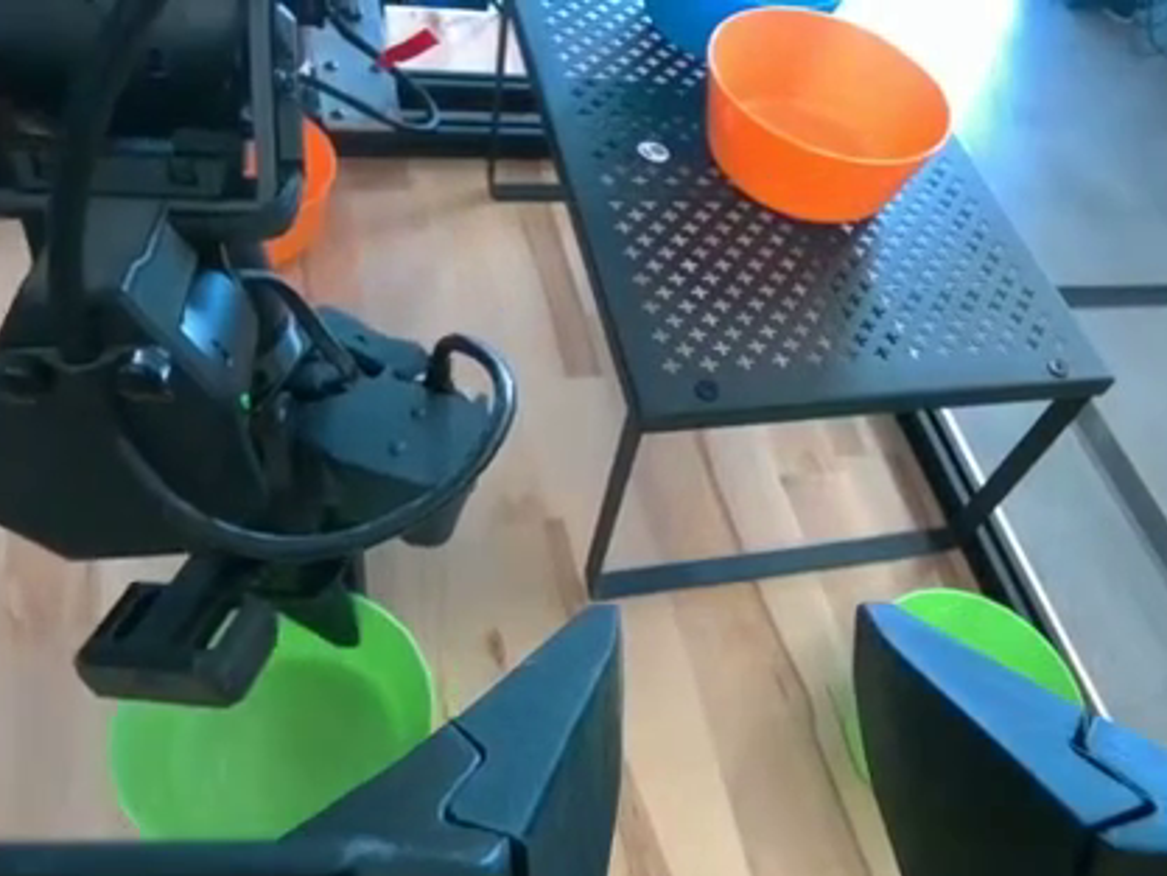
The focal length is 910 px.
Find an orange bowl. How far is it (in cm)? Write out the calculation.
Location: (829, 110)
Edge pixels: (709, 116), (950, 116)
Span in the image = 950 - 709 = 241 px
True span: about 11.4 cm
Depth = focal length * true span / span in the image = 910 * 11.4 / 241 = 43.0 cm
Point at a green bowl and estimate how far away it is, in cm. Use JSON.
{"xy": [225, 773], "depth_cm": 37.8}
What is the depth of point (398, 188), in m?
0.605
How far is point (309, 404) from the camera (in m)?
0.306
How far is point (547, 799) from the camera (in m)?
0.063
